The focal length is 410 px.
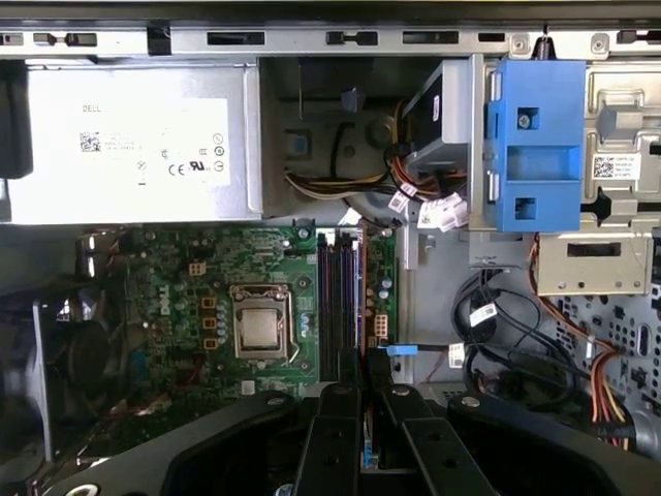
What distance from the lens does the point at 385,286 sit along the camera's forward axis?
35.1 cm

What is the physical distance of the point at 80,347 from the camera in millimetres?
253

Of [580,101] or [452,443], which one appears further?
[580,101]

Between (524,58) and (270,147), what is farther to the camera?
(270,147)

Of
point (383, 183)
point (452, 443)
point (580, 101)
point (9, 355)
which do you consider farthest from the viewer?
point (383, 183)

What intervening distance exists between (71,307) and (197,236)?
0.125 meters

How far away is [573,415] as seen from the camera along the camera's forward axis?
0.310 meters

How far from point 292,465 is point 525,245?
26.7 cm

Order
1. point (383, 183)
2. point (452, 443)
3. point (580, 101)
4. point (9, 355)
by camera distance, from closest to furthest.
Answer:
point (452, 443) → point (580, 101) → point (9, 355) → point (383, 183)

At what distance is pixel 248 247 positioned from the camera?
353 millimetres

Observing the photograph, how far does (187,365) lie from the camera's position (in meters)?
0.363

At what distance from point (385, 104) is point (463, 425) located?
297 millimetres

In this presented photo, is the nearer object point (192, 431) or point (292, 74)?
point (192, 431)

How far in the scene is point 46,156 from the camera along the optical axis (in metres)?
0.204

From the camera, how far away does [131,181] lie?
20.6 cm

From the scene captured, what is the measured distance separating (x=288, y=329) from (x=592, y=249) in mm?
237

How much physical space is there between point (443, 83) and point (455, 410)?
0.524 feet

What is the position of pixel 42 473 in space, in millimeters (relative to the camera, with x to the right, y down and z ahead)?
(-179, 137, 251)

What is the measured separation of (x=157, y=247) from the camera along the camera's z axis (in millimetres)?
352

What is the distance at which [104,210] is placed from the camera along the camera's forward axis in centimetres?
20.8

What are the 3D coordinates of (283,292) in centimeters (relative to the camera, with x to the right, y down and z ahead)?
(-4.1, 3.5, 35.6)

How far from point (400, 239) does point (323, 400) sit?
0.867 ft

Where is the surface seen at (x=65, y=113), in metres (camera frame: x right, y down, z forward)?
(-0.133, -0.070, 0.202)
